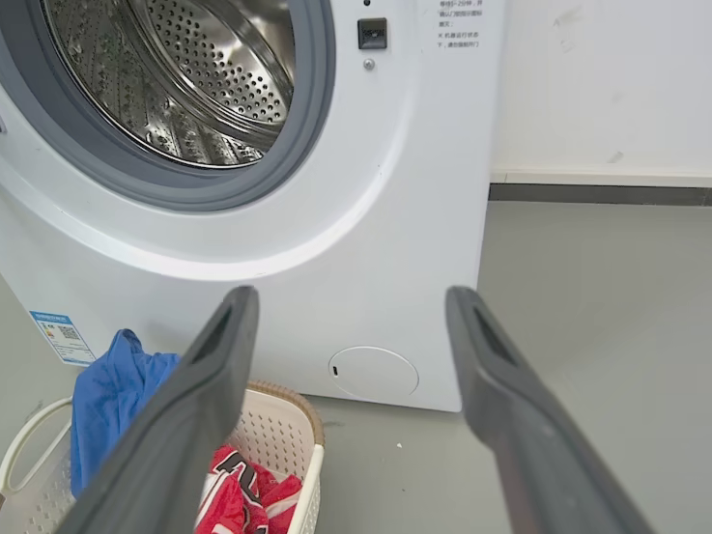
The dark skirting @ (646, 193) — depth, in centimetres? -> About 100.9 cm.
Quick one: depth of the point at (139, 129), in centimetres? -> About 55.8 cm.
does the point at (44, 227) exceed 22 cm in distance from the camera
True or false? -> True.
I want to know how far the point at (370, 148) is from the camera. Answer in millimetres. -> About 427 mm.
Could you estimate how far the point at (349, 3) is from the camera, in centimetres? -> About 36.0 cm.
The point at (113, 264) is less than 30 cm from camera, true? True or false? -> False.
